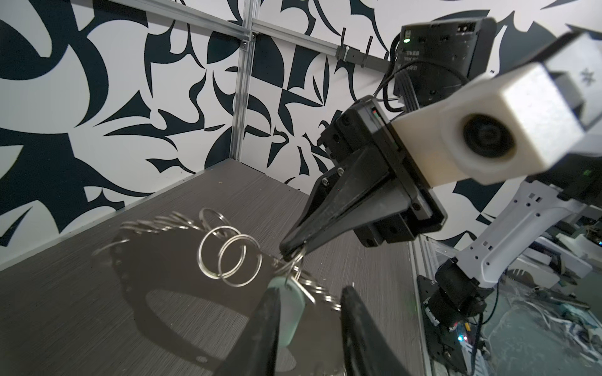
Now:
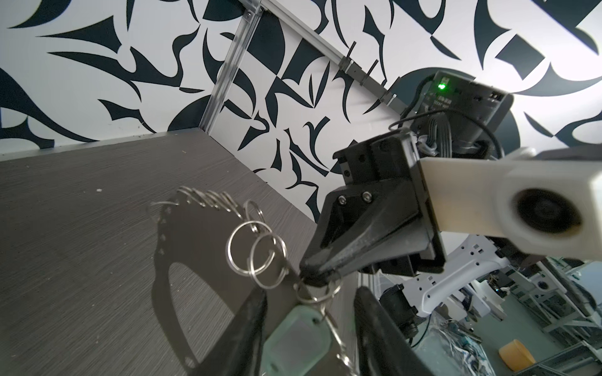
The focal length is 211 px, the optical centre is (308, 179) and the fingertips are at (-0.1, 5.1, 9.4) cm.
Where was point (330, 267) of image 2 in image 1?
[300, 241]
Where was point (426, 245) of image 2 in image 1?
[408, 204]
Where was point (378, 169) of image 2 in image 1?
[349, 144]
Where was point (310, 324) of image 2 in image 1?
[285, 291]
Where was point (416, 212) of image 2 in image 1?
[386, 174]
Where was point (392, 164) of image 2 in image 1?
[357, 135]
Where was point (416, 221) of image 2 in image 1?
[388, 183]
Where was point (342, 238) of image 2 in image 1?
[313, 215]
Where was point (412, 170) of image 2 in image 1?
[375, 135]
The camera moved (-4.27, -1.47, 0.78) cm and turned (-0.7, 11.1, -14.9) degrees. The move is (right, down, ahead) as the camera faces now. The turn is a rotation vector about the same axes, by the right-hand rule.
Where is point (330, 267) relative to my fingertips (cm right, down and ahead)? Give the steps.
Match in image 1: (300, 241)
Lens distortion: small
Corrected for the turn = (300, 241) rotated by (0.7, -11.1, 14.9) degrees = (243, 231)
Parallax in x = 243 - 330 = -87 px
Pixels from centre = 243 - 308 = -65 px
Depth = (focal length × move right - pixels from centre × move ahead) / parallax = (211 × (-4.27) - (-65) × 0.78) / (-87) = (-900.97 - (-50.7)) / (-87) = -850.27 / (-87) = 9.8 cm
Right of the camera ≈ 1.0 cm
Down from the camera ≈ 3.8 cm
Offset = (right, down, depth) - fingertips = (1.0, 3.8, 9.8) - (-0.1, 5.1, 9.4) = (1.1, -1.3, 0.4) cm
Is that point where the fingertips would close? maybe
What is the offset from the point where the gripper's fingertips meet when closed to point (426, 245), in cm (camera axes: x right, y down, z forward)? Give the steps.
Match in image 1: (408, 204)
Lens distortion: small
Corrected for the turn = (408, 204) rotated by (0.7, -11.1, 14.9) degrees = (353, 218)
Parallax in x = 353 - 426 = -73 px
Pixels from centre = 353 - 308 = 45 px
Depth = (focal length × move right - pixels from centre × move ahead) / parallax = (211 × (-4.27) - 45 × 0.78) / (-73) = (-900.97 - 35.1) / (-73) = -936.07 / (-73) = 12.8 cm
Right of the camera ≈ 7.2 cm
Down from the camera ≈ 3.7 cm
Offset = (right, down, depth) - fingertips = (7.2, 3.7, 12.8) - (-0.1, 5.1, 9.4) = (7.3, -1.4, 3.4) cm
Is that point where the fingertips would close? no
